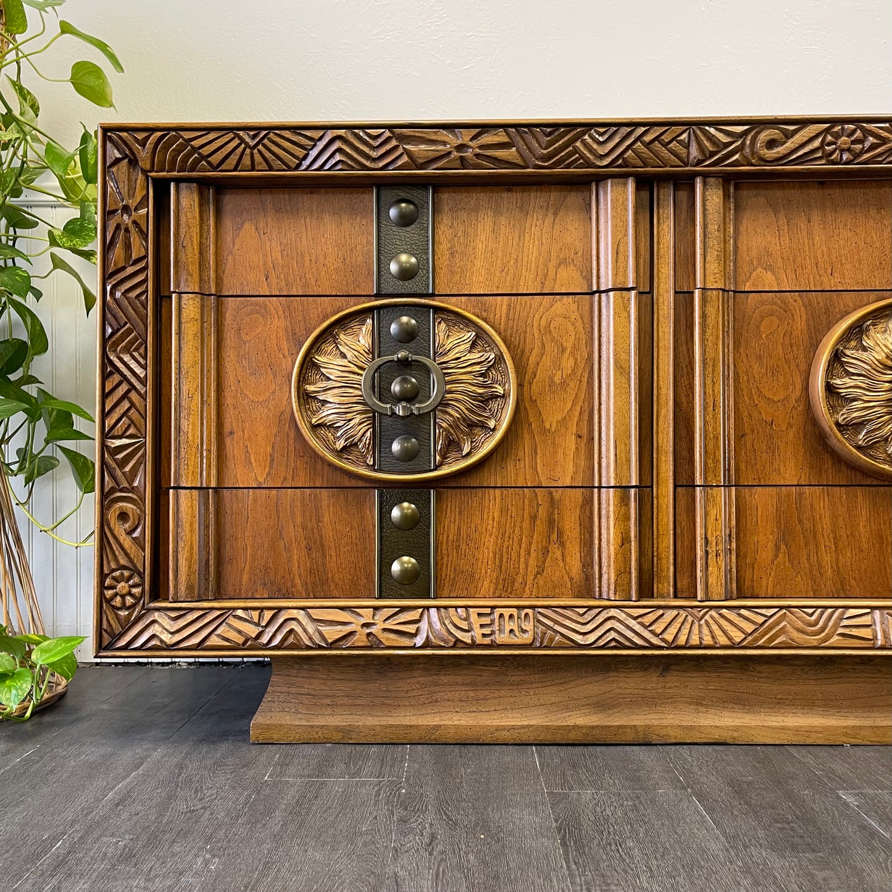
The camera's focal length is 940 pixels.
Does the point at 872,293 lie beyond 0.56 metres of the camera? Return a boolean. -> true
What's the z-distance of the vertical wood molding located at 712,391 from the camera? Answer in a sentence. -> Seen from the camera, the vertical wood molding located at 712,391 lies at a depth of 1.135 metres.
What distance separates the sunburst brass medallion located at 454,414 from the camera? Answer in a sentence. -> The estimated depth of the sunburst brass medallion located at 454,414 from the camera is 1.151 metres.
